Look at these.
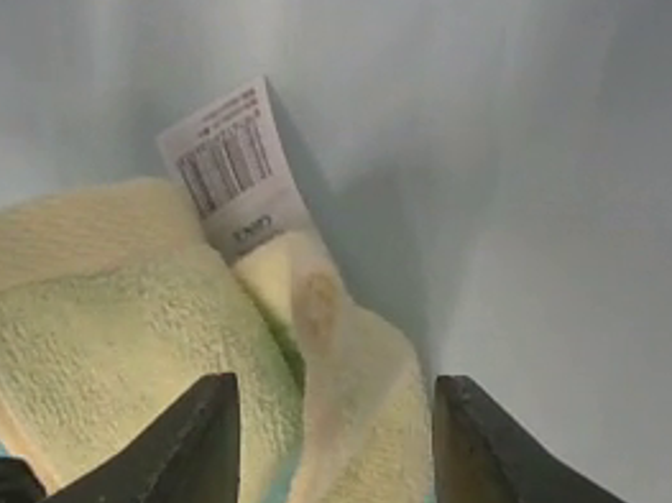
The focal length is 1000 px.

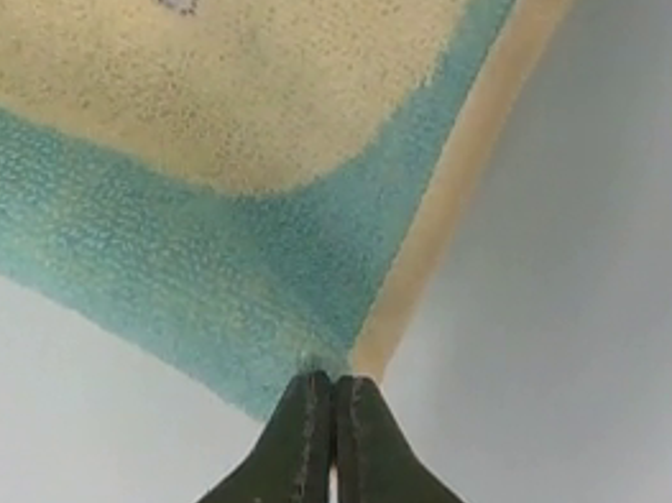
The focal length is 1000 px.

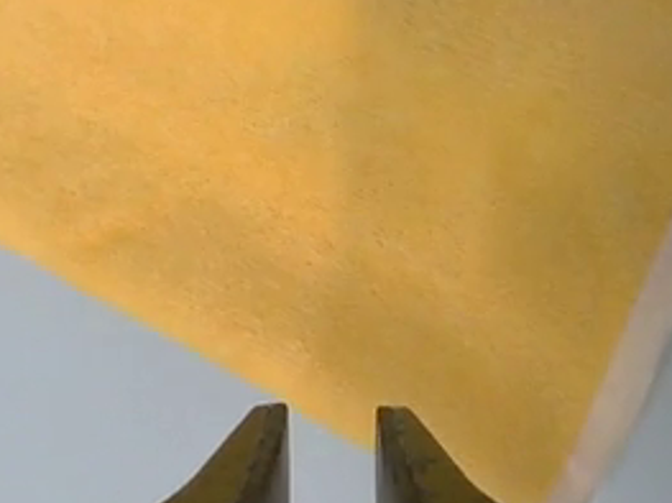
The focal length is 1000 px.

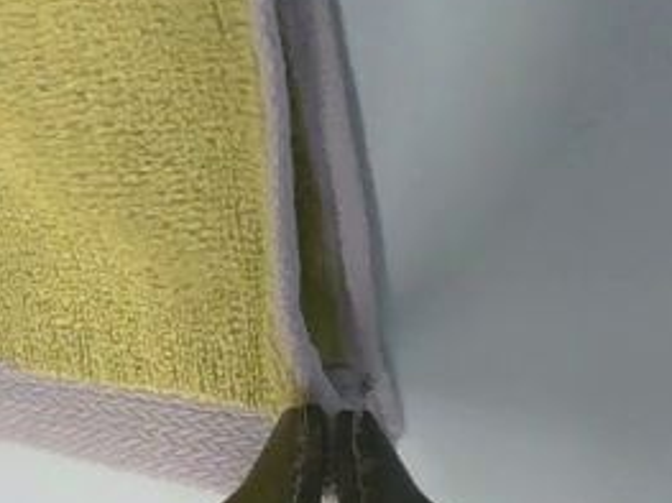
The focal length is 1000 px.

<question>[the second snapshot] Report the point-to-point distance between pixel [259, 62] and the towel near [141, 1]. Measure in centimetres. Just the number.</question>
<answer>2.6</answer>
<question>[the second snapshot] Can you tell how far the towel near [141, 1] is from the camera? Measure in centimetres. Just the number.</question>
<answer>19.9</answer>
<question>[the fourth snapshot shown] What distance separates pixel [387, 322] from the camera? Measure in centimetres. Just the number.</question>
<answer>15.9</answer>
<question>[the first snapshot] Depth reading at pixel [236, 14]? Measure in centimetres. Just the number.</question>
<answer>21.3</answer>
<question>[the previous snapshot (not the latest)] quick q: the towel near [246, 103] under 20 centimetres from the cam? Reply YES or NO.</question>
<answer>NO.</answer>
